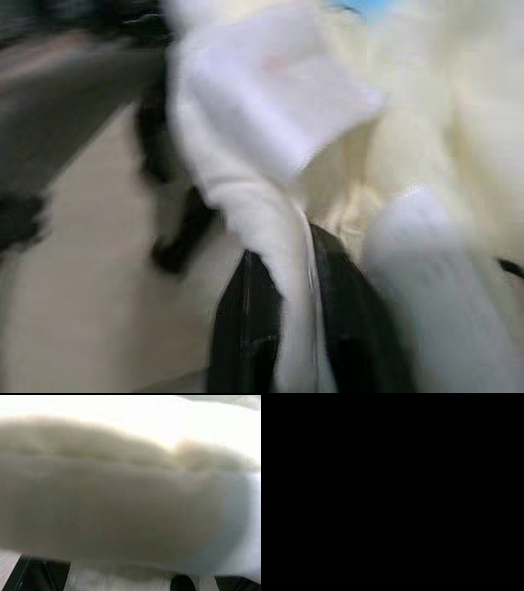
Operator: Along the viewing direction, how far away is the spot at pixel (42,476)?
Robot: 0.07 meters.
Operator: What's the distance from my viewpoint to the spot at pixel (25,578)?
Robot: 0.07 meters.
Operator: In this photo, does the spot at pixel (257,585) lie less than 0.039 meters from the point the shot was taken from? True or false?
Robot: False.
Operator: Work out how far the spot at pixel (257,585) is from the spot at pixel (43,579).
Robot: 0.08 meters.
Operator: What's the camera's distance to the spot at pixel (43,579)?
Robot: 0.08 meters.
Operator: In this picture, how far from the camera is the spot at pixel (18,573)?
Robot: 0.07 meters.
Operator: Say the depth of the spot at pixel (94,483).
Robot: 0.06 meters.
